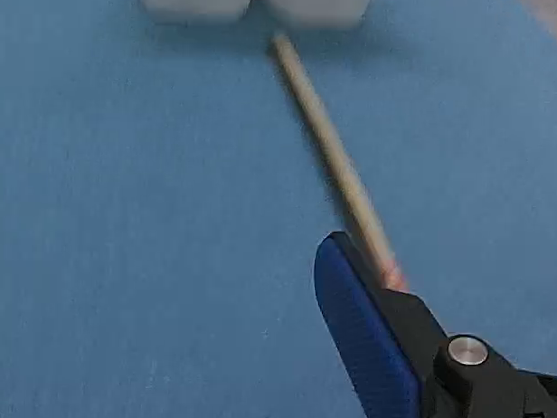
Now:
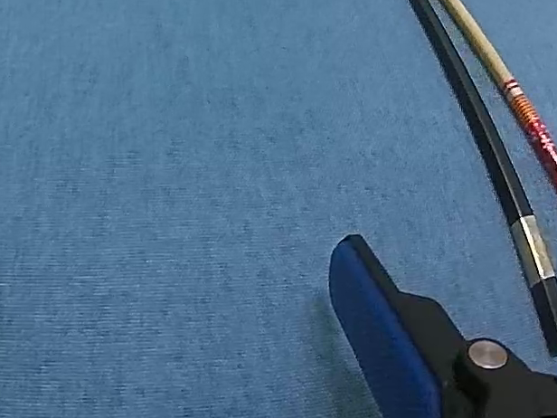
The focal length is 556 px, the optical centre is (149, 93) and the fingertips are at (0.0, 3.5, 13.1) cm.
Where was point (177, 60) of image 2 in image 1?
[101, 255]
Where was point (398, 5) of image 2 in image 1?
[312, 191]
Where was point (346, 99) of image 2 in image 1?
[252, 276]
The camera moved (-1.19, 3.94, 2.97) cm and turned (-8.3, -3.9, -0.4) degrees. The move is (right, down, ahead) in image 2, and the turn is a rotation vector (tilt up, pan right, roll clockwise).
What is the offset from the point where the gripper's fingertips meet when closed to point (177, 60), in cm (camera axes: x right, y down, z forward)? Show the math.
Match in image 1: (101, 255)
Lens distortion: small
Without the rotation = (101, 255) rotated by (8.3, 3.9, 0.4) degrees = (139, 170)
Parallax in y = 170 - 60 = 110 px
Pixels from centre = 170 - 93 = 77 px
Depth = (focal length · move down - pixels from centre · move ahead) / parallax = (556 · 3.94 - 77 · 2.97) / 110 = (2190.64 - 228.69) / 110 = 1961.95 / 110 = 17.8 cm
Right of the camera = (x - centre x) · depth / focal length = (177 - 149) · 17.8 / 556 = 0.9 cm
Down from the camera = (y - centre y) · depth / focal length = (60 - 93) · 17.8 / 556 = -1.1 cm
From the fingertips = (right, down, depth) - fingertips = (0.9, -1.1, 17.8) - (0.0, 3.5, 13.1) = (0.9, -4.6, 4.7) cm
Would closing now pinch that exact spot? no
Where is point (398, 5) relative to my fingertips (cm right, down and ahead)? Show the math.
Match in image 1: (312, 191)
Lens distortion: too large to triangulate
Depth ≈ 19.5 cm
Right of the camera ≈ 9.5 cm
Down from the camera ≈ -3.3 cm
From the fingertips = (right, down, depth) - fingertips = (9.5, -3.3, 19.5) - (0.0, 3.5, 13.1) = (9.5, -6.8, 6.4) cm
Would closing now pinch that exact spot? no
